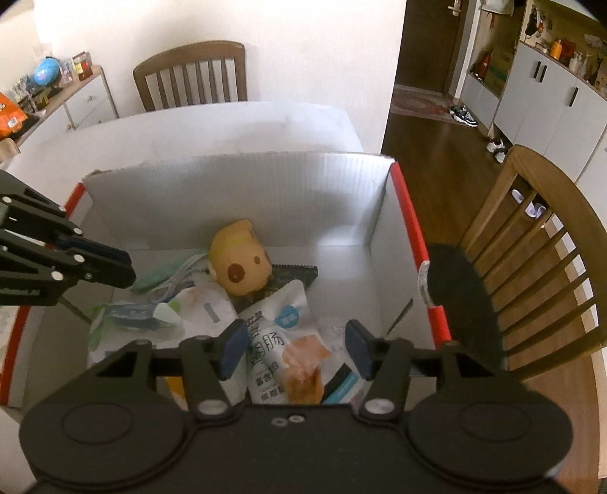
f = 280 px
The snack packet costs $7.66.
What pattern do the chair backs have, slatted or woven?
Slatted
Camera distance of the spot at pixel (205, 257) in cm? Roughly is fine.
about 27 cm
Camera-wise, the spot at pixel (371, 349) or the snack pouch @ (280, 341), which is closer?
the spot at pixel (371, 349)
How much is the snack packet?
$7.66
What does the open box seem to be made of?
The box seems to be made of cardboard.
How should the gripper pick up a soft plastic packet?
Gently, without squeezing hard
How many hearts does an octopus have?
Three hearts
